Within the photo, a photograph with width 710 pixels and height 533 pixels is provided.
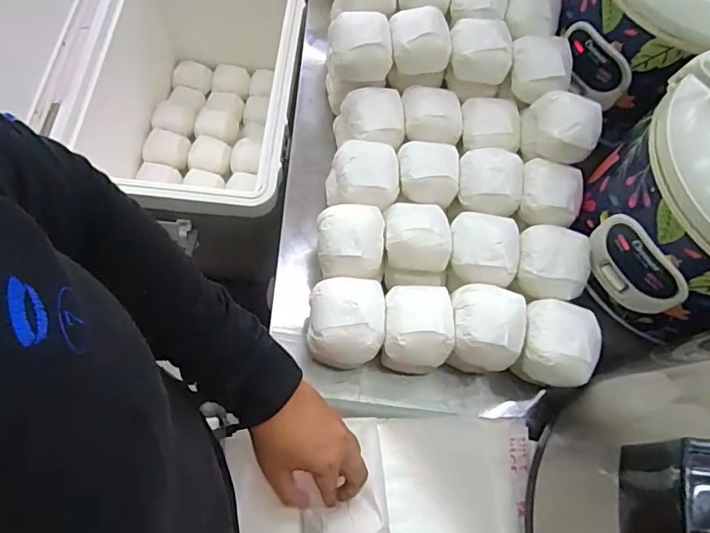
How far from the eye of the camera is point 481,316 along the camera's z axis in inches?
20.47

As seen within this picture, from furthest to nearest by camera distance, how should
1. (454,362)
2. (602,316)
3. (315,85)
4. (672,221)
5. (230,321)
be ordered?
(315,85), (602,316), (454,362), (672,221), (230,321)

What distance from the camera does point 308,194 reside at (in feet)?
2.118

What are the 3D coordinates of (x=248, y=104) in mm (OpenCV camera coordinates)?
(-221, -337, 1049)

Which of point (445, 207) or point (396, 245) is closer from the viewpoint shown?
point (396, 245)

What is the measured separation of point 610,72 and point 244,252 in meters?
0.689

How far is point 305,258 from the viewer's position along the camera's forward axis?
2.001 feet

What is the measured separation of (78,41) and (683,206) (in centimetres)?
82.8

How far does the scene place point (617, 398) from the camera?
1.607 ft

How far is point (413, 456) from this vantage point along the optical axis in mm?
542

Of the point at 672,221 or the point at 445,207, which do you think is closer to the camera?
the point at 672,221

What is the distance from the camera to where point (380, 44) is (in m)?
0.578

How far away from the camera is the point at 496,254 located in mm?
554

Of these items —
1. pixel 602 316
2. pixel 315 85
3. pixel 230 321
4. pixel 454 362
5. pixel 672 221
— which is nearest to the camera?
pixel 230 321

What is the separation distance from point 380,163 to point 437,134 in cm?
9.5

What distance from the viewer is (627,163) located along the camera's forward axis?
0.534 m

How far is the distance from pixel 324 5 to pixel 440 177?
418 millimetres

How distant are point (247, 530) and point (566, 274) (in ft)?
1.320

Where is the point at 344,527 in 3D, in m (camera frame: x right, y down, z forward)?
(-0.010, 0.230, 0.471)

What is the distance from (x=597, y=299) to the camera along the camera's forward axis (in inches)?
24.05

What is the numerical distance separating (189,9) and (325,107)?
0.466m

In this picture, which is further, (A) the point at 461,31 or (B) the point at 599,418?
(A) the point at 461,31

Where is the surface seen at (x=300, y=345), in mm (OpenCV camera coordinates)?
(-63, 89, 596)
